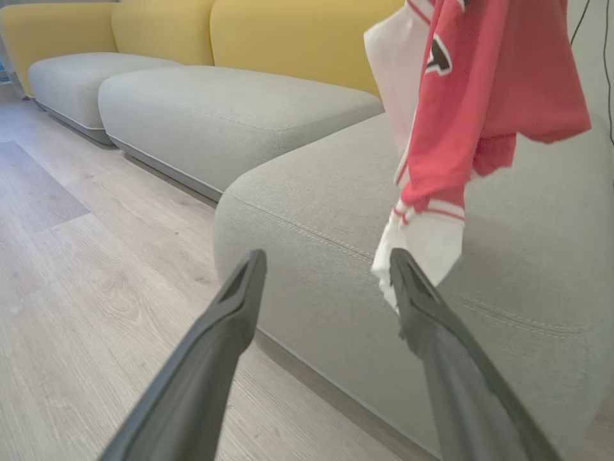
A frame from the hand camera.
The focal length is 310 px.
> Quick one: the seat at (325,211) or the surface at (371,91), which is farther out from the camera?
The surface at (371,91).
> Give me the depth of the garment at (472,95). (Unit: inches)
6.7 in.
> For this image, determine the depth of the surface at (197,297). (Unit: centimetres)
77.1 cm.
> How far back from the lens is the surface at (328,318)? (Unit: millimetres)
399 mm.
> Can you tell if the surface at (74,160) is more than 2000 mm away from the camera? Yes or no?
No.
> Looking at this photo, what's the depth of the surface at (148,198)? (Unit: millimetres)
1180 mm.
